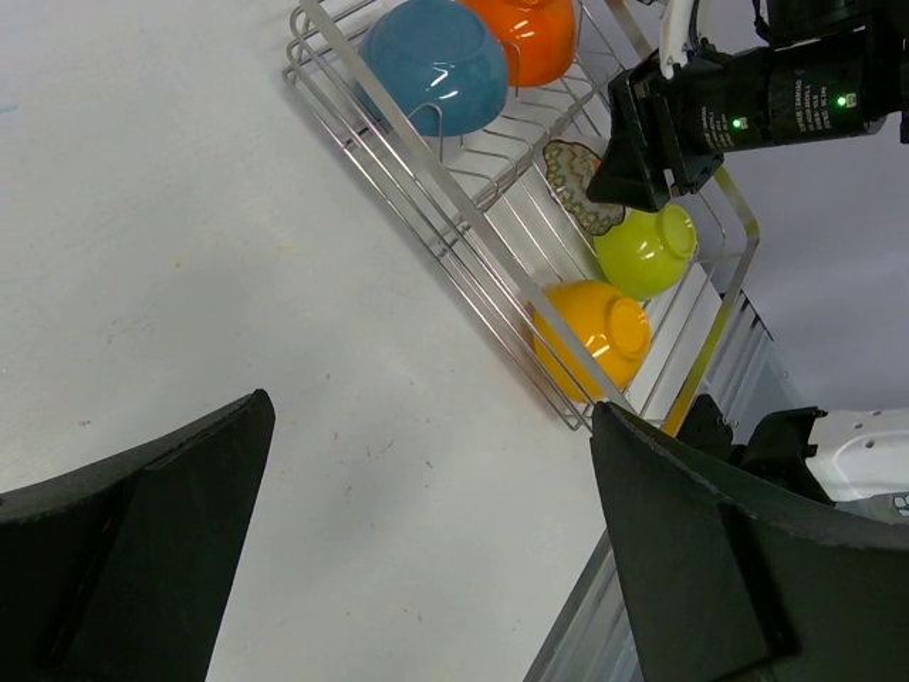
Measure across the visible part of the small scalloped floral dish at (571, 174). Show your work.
True span ≈ 9.8 cm
Opposite edges: (557, 137), (605, 234)
Span in the image = √((605 − 557)² + (234 − 137)²) = 108 px
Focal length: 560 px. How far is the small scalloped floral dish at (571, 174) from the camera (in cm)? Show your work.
Distance from the camera = focal length × true span ÷ span in the image = 560 × 9.8 ÷ 108 = 50.8 cm
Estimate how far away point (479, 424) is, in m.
0.456
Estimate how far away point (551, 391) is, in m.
0.510
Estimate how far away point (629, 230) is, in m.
0.521
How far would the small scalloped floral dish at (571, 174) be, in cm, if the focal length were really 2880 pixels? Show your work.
Distance from the camera = focal length × true span ÷ span in the image = 2880 × 9.8 ÷ 108 = 261.3 cm
